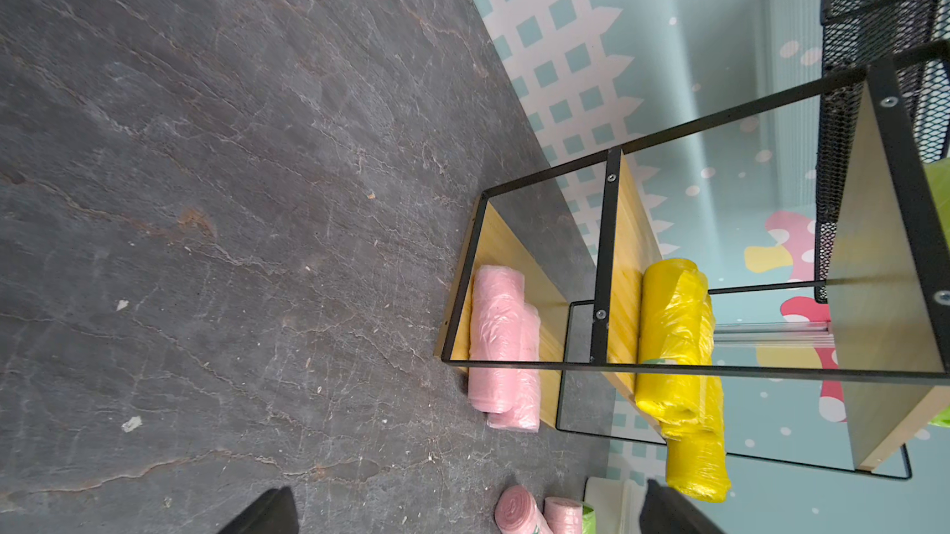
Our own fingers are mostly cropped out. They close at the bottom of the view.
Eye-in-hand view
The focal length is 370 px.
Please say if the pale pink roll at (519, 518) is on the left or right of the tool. Right.
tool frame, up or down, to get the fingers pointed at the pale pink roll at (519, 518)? Down.
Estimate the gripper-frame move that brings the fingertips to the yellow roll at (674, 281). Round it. 19 centimeters right, 5 centimeters down, 25 centimeters forward.
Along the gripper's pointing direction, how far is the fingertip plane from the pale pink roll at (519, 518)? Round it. 21 centimeters.
